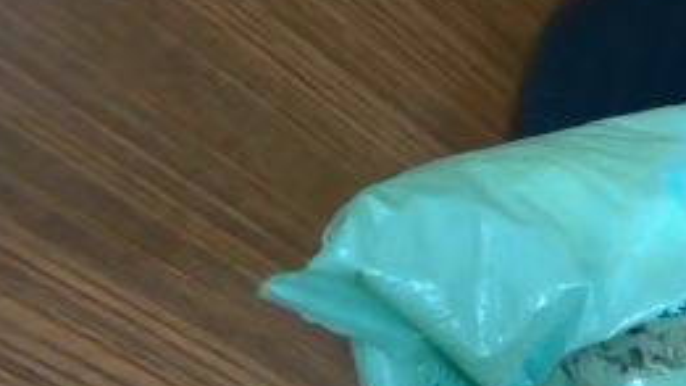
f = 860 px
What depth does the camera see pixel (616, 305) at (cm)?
8.6 cm
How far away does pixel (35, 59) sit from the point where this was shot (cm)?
17.1 cm
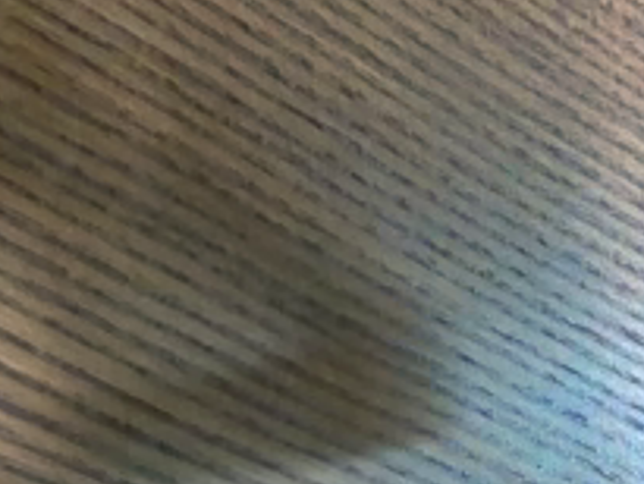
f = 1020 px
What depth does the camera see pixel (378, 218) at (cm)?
11.0 cm
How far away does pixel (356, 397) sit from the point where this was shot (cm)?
11.4 cm
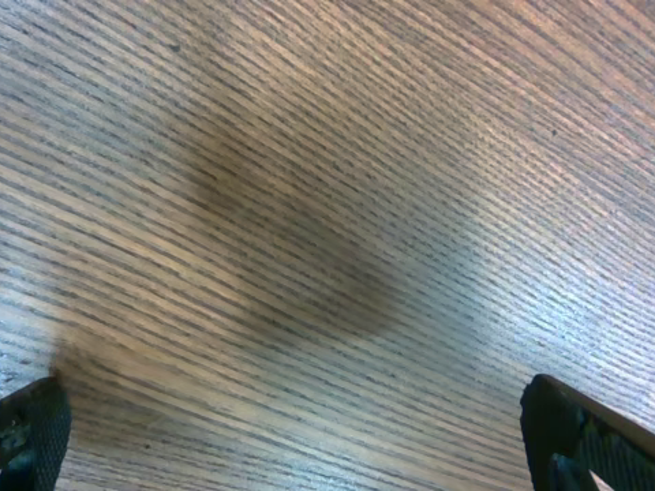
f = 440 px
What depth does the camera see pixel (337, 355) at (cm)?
11.4 cm
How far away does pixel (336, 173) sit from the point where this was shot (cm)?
10.3 cm
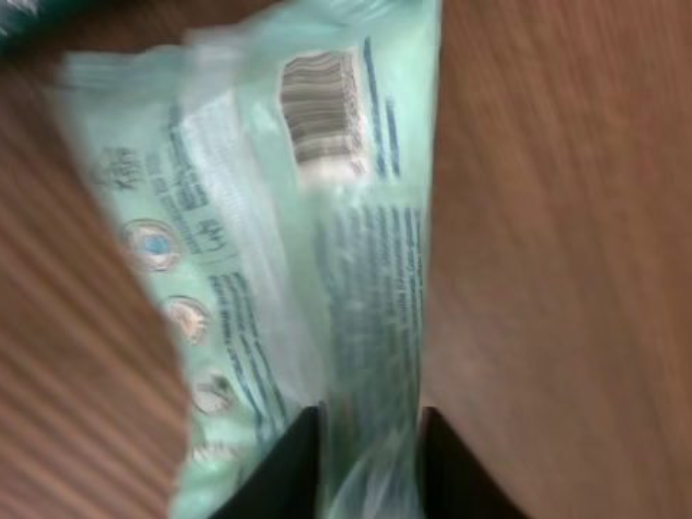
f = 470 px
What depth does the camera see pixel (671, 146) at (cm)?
14.4 cm
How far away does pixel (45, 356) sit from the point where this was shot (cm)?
13.6 cm
